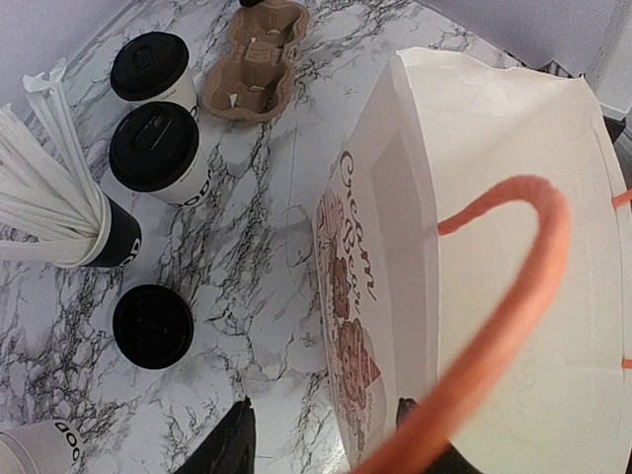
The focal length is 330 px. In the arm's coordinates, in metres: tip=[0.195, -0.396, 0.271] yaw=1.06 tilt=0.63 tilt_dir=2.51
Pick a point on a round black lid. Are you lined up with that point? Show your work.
Round black lid: pixel (152, 316)
Spot straight below the gripper: (305, 339)
Gap right in the image ≈ -0.167 m
Gap up in the image ≈ 0.021 m
Image right, in the arm's axes = (cos(yaw), sin(yaw)) = (cos(1.06), sin(1.06)) = (0.489, 0.872)
Image up, in the arm's axes = (-sin(yaw), cos(yaw)) = (-0.872, 0.489)
Move = gap right * image right + gap up * image up = -0.167 * (0.489, 0.872) + 0.021 * (-0.872, 0.489) = (-0.100, -0.135) m
New position = tip + move = (0.195, -0.396) + (-0.100, -0.135) = (0.095, -0.531) m
Distance to move = sqrt((-0.100)^2 + (-0.135)^2) = 0.168 m
Lined up (within 0.02 m)? 0.168 >= 0.02, so no
